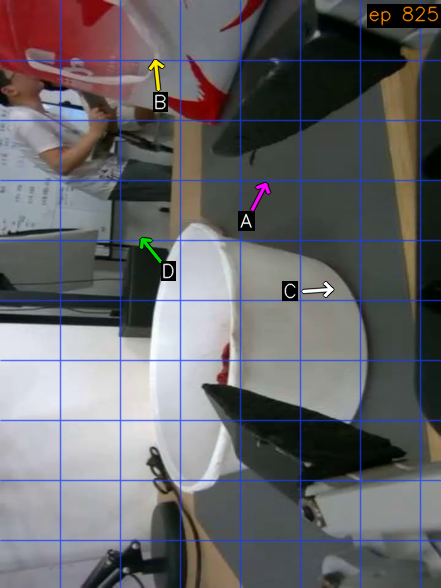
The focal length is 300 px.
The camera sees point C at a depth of 9.0 inches.
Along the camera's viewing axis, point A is 15.3 inches out.
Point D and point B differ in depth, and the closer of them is point B.
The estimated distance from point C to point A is 8.4 inches.
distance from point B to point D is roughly 112.3 inches
